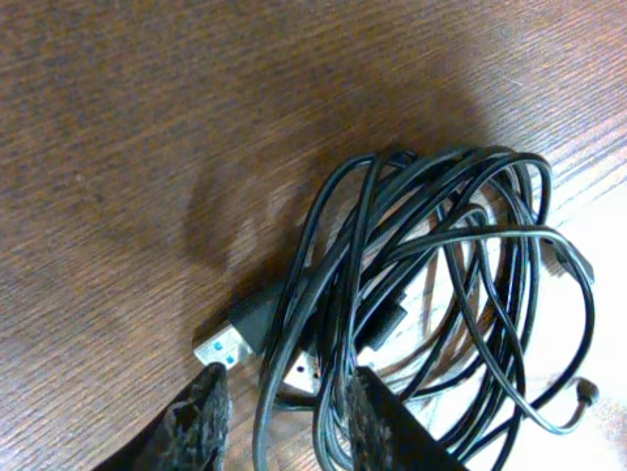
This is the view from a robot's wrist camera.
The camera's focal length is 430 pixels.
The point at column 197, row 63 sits 10.1 cm from the camera.
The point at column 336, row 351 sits 11.8 cm from the camera.
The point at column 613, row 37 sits 18.3 cm from the camera.
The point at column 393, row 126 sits 13.5 cm from the camera.
